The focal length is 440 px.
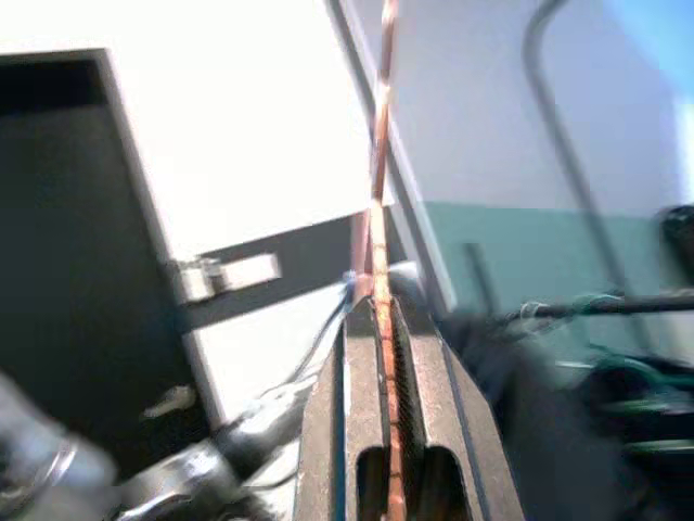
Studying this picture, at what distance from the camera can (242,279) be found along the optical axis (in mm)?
1184

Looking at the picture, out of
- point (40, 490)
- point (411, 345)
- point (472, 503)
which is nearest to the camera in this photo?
point (472, 503)

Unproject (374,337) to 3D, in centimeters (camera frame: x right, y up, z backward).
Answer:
(0.5, -1.6, -8.6)

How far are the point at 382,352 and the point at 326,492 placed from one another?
28 mm

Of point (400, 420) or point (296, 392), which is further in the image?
point (296, 392)

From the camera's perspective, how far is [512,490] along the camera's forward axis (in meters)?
0.064

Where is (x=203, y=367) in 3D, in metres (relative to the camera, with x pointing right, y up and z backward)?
(-0.382, -0.292, -1.131)

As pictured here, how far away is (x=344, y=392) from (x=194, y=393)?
3.810 feet

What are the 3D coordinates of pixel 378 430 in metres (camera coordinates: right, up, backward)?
(0.005, -0.027, -0.068)

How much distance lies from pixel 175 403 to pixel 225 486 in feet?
2.719

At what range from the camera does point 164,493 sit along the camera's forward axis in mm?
356

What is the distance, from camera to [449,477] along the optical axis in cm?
6.7

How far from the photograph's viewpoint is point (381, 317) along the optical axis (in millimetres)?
95

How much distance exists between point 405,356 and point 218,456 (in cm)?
36.1

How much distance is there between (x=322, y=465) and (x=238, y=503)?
36.9 centimetres

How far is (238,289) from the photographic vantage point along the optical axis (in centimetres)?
118.4

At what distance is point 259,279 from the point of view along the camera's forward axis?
1.202m

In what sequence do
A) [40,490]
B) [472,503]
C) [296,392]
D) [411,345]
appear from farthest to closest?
[296,392] > [40,490] > [411,345] > [472,503]

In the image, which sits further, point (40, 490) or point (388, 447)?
point (40, 490)

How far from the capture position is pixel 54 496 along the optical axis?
301 mm

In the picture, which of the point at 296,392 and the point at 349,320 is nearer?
the point at 349,320

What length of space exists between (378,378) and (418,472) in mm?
16

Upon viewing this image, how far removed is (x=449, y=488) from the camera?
0.067 meters
